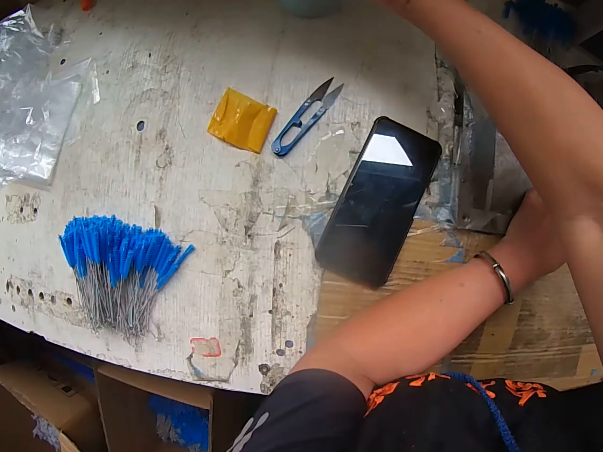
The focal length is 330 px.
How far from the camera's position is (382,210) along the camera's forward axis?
12.64 inches

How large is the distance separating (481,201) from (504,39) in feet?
0.622

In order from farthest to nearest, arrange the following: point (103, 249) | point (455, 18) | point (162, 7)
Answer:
point (162, 7) > point (103, 249) > point (455, 18)

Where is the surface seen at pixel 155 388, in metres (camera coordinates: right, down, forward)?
(-0.316, 0.329, 0.582)

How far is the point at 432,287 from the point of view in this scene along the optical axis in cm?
29.5

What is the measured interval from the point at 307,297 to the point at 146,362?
22.5cm

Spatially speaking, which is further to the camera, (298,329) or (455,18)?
(298,329)

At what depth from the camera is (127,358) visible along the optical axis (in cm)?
35.9

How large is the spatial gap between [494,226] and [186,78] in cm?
38.9

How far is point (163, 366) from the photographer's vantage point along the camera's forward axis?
357 mm

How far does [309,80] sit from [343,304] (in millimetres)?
244

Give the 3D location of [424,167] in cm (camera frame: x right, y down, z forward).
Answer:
(12.8, -6.3, 32.8)

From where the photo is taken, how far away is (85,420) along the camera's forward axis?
28.07 inches

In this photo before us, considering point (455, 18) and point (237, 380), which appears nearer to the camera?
point (455, 18)

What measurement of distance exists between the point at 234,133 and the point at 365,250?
7.11 inches

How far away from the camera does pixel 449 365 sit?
0.330 meters

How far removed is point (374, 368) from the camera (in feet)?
0.881

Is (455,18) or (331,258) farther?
(331,258)

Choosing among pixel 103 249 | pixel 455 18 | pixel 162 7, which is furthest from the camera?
pixel 162 7

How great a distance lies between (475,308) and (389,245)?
105 millimetres

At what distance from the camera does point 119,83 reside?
0.351m

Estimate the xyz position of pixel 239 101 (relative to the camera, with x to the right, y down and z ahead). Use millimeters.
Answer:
(-68, -130, 326)

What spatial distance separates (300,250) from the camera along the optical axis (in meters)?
0.343
